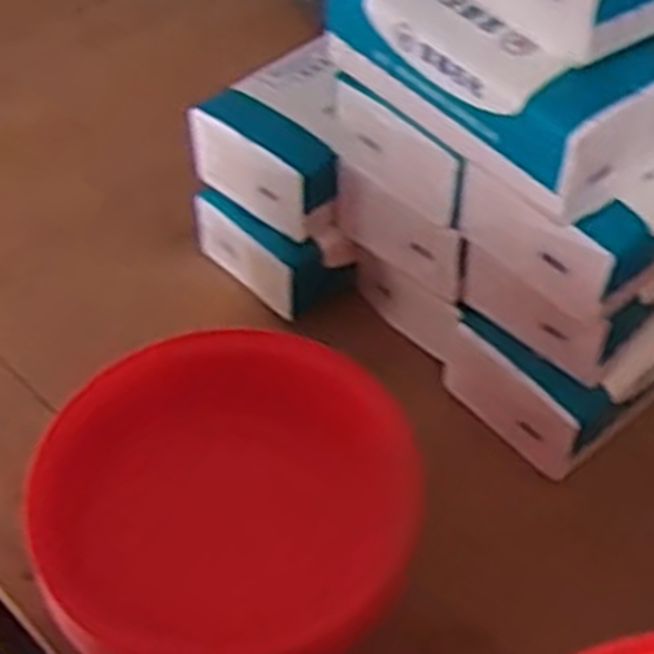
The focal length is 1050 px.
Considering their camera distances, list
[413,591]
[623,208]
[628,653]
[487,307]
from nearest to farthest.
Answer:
1. [628,653]
2. [623,208]
3. [413,591]
4. [487,307]

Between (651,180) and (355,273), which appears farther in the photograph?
(355,273)

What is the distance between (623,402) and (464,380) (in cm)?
9.0

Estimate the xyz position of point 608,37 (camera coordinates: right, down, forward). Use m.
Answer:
(0.115, -0.119, 0.417)

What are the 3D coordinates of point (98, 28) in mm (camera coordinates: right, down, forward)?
(-184, -241, 843)

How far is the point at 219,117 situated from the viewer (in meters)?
0.62

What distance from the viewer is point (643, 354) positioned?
0.55m

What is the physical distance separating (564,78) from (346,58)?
5.33 inches

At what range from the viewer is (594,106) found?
1.370ft

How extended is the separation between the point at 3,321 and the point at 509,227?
1.118 ft

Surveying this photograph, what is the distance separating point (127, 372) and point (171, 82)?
0.37 metres

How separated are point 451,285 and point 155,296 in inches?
9.57

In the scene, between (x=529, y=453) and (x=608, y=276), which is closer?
(x=608, y=276)

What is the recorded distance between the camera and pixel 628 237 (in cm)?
45.2

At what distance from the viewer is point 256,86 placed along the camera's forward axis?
0.62 metres

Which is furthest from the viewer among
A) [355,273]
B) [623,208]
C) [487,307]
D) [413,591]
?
[355,273]

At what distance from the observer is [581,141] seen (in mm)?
413

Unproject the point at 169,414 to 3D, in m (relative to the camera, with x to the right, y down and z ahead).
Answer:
(-0.077, 0.042, 0.522)

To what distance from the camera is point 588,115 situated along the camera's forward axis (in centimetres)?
41.5

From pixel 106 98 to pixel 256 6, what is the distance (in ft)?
0.55

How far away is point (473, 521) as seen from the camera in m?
0.54

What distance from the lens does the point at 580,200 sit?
0.44 m

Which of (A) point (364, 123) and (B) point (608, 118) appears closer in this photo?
(B) point (608, 118)
